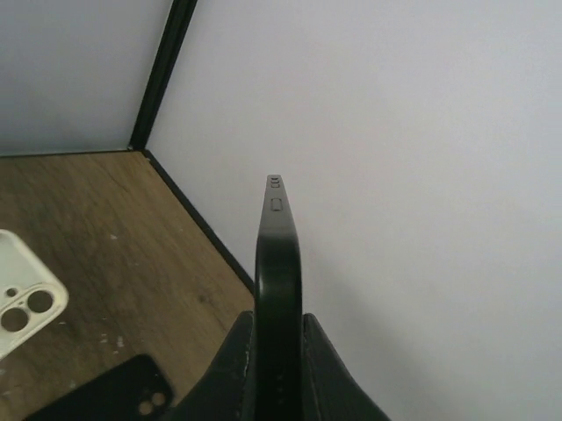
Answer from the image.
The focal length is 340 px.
<question>How distant is the spot at pixel (x=482, y=109) from the spot at pixel (x=343, y=284)?
[A] 68.7 cm
[B] 149.5 cm
[C] 31.5 cm
[D] 325.7 cm</question>
<answer>[C]</answer>
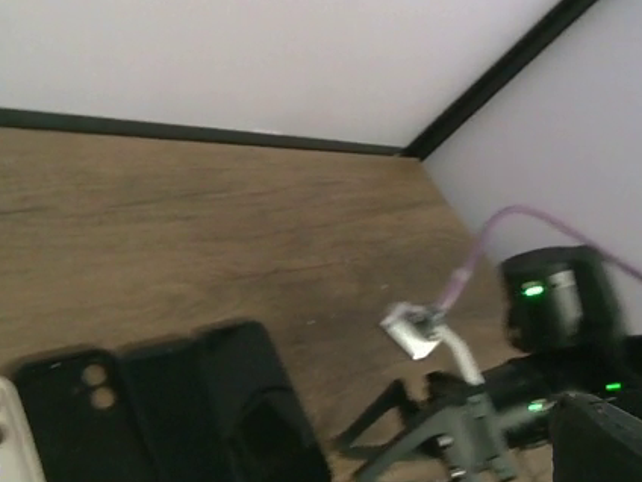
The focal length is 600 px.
<question>How distant is the spot at pixel (x=626, y=363) from the spot at pixel (x=442, y=105)?
[A] 28.3 cm
[B] 60.2 cm</question>
<answer>[B]</answer>
